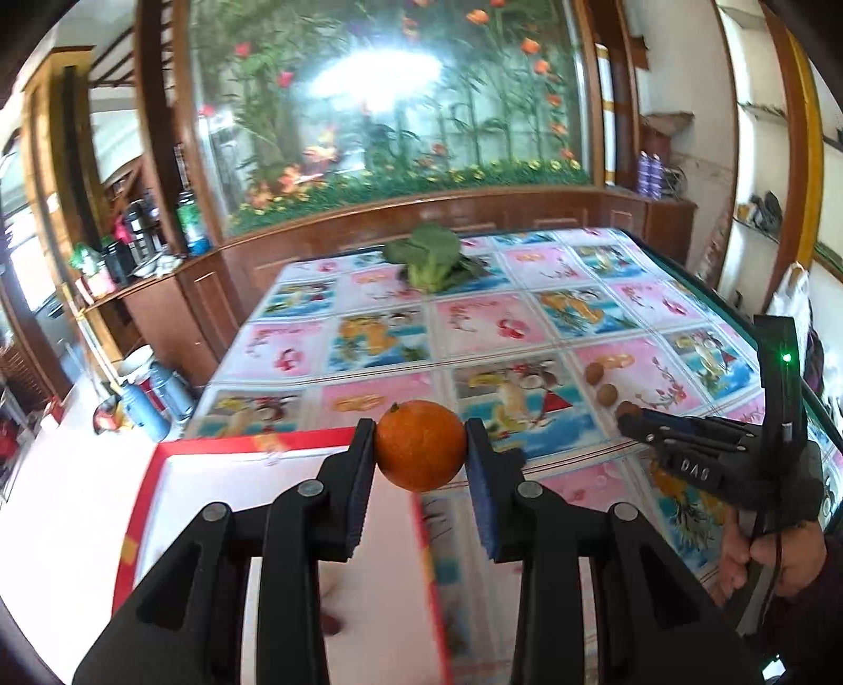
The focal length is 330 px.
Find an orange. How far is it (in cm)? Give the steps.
Position in the image: (420, 438)
Opposite edges: (374, 446), (466, 446)
Size in pixels = 466 - 374 = 92 px
Physical size ≈ 3.1 cm
Distance = focal length × physical size / size in pixels = 330 × 3.1 / 92 = 11.1 cm
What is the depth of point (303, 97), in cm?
94.5
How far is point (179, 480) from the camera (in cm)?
23.4
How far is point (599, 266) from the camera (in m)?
0.511
